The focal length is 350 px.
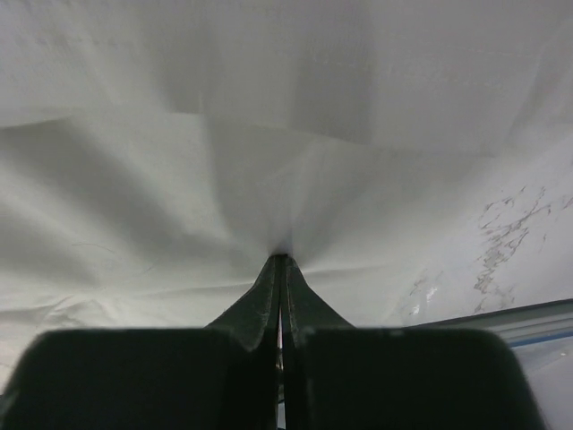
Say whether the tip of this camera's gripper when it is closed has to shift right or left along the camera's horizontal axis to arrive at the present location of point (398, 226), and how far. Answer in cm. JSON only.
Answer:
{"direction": "right", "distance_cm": 5.0}

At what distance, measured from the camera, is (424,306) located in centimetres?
22.4

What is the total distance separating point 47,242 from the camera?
0.376ft

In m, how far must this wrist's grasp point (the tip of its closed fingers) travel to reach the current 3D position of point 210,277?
0.03

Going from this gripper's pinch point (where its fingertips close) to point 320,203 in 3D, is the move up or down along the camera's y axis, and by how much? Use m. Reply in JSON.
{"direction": "up", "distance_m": 0.025}

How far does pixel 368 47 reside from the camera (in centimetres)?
8.3

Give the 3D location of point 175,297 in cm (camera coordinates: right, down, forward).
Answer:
(-4.9, 3.7, 15.7)

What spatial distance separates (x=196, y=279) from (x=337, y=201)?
6.9 cm

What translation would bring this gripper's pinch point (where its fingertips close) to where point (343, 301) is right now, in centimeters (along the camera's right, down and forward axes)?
(3.4, 2.6, 4.4)

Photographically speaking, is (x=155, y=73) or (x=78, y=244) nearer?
(x=155, y=73)

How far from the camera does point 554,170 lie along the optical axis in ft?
0.44

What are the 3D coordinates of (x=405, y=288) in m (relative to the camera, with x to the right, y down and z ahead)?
(0.067, 0.041, 0.196)

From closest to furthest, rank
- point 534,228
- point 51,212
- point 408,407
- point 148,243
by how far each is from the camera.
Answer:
point 408,407 → point 51,212 → point 148,243 → point 534,228

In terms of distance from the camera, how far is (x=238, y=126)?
9.6cm

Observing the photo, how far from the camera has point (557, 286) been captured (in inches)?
9.55

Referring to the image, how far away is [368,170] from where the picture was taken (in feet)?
0.39

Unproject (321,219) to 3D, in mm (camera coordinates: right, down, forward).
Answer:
(14, 1, 134)

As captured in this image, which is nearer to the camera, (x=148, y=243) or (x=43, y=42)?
(x=43, y=42)

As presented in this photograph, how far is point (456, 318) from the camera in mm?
256

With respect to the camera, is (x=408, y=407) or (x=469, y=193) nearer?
(x=408, y=407)

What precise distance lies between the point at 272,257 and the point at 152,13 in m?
0.10

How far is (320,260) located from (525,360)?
15.72 inches

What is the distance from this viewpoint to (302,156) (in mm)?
108

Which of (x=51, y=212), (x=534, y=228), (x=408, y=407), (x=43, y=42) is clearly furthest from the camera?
(x=534, y=228)

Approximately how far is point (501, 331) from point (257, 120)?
0.31m

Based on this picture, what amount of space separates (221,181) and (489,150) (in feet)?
0.30
